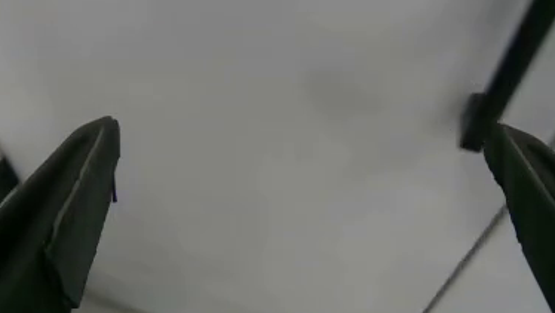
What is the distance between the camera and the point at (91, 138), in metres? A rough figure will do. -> approximately 0.11 m
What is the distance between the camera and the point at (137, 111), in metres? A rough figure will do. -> approximately 0.32 m
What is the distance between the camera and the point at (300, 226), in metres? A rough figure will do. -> approximately 0.37 m
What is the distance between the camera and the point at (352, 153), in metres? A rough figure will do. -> approximately 0.29 m
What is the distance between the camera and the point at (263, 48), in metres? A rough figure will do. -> approximately 0.25 m
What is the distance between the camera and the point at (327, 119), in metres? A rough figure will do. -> approximately 0.28 m
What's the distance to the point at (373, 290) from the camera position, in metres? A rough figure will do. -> approximately 0.41 m
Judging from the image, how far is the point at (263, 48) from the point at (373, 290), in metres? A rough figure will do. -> approximately 0.25 m
